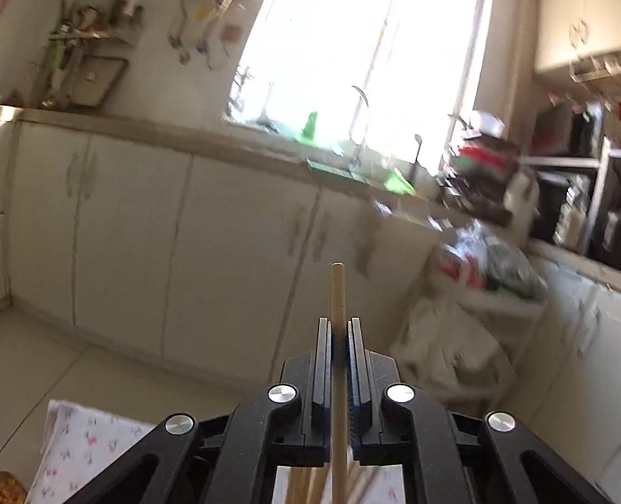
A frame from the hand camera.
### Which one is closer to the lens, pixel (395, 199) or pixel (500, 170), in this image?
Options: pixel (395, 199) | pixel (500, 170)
pixel (395, 199)

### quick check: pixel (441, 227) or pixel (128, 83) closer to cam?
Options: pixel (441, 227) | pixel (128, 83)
pixel (441, 227)

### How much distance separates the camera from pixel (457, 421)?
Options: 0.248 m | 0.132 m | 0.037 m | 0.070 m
0.070 m

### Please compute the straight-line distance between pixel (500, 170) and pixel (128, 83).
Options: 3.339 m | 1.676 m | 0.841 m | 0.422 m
1.676 m

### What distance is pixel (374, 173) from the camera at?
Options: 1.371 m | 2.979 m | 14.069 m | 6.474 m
1.371 m

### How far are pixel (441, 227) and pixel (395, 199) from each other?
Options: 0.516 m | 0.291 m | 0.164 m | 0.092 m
0.164 m

